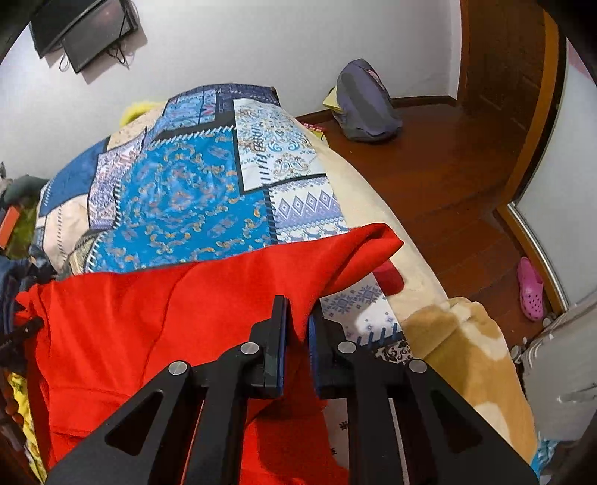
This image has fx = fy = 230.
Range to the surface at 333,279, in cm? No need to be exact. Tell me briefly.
Looks like 12 cm.
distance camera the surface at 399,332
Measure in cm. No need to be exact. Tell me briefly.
Around 15 cm.
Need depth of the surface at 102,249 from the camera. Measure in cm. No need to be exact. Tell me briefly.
23 cm, roughly.
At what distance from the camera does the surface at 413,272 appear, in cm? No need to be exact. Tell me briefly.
Approximately 24 cm.
